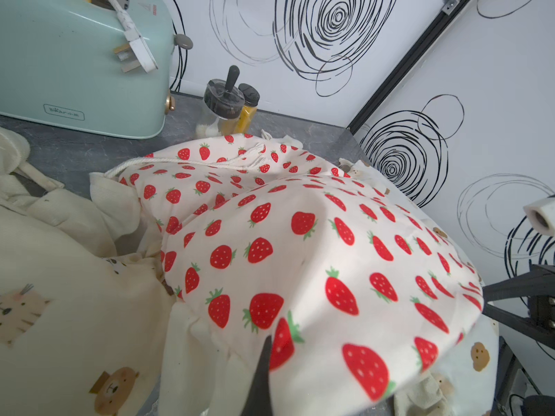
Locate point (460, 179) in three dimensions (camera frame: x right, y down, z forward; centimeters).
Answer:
(50.6, -7.5, 63.6)

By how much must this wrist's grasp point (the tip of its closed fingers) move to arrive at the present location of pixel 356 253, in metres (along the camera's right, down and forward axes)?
(0.048, -0.025, 0.051)

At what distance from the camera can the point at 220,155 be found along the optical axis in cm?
36.2

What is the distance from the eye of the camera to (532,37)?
0.514 m

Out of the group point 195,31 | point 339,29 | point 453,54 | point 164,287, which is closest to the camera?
point 164,287

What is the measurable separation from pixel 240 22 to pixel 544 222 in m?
0.563

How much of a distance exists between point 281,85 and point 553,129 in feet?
2.031

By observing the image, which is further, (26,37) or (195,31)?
(195,31)

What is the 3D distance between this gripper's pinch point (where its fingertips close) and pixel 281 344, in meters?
0.002

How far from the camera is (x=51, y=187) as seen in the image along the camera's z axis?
10.65 inches

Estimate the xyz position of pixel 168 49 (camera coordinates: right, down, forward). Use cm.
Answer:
(-13.5, -18.5, 29.3)

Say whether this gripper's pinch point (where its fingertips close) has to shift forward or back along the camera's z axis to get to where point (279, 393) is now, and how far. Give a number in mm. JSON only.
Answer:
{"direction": "back", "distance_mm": 17}

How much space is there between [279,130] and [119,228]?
44.3 cm

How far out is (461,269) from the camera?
0.224 meters

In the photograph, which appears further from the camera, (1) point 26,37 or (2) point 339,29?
(2) point 339,29

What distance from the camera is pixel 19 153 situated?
0.825 ft

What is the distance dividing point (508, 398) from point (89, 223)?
774 millimetres

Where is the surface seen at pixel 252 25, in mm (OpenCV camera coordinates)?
(-52, -354, 486)

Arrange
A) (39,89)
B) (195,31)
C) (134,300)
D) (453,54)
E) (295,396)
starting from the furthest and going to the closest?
(453,54), (195,31), (39,89), (134,300), (295,396)

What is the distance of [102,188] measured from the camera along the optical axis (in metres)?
0.271

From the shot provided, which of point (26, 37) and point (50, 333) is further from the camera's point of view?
point (26, 37)

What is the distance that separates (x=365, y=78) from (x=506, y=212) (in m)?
0.510

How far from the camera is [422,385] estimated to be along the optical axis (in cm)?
33.7

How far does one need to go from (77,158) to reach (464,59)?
87.4cm

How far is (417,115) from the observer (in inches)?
28.18

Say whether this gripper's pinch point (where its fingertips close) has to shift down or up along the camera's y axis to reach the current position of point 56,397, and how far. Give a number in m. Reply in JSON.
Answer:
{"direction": "down", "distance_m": 0.052}

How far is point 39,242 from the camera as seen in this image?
0.173 metres
